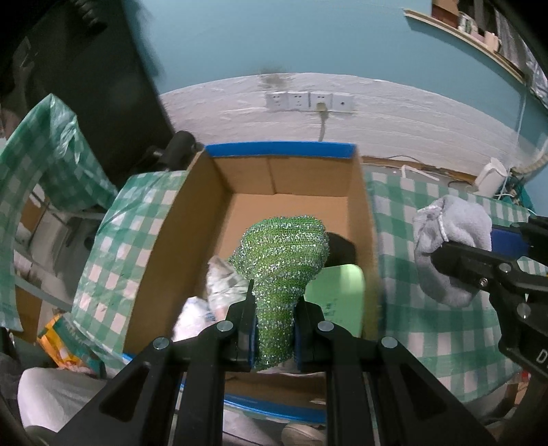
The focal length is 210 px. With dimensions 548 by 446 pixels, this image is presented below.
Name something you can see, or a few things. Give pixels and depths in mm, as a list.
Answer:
- sparkly green scrubber [284, 260]: 111 mm
- open cardboard box [284, 177]: 320 mm

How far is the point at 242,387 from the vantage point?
0.584ft

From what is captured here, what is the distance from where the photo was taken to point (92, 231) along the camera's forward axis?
846mm

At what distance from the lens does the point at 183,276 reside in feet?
0.85

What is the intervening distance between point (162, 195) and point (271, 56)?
1.942 ft

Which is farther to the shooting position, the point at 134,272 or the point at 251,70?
the point at 251,70

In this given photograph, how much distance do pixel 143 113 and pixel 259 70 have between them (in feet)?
1.62

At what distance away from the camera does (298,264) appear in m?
0.11

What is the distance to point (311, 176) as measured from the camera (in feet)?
1.00

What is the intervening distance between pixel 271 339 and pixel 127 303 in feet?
1.11

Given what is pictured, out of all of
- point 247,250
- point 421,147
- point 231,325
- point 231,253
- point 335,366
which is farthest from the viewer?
point 421,147

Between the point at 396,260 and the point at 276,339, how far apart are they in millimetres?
240

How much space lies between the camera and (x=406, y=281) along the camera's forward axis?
9.39 inches

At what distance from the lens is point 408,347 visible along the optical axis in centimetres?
19.4

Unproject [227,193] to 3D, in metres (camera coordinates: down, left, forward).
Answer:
(-0.068, 0.081, 0.364)

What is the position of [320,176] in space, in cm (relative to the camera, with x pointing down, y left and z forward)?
(-8.2, -7.1, 30.3)

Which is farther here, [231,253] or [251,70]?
[251,70]

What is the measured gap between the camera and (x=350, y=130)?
75.4 centimetres
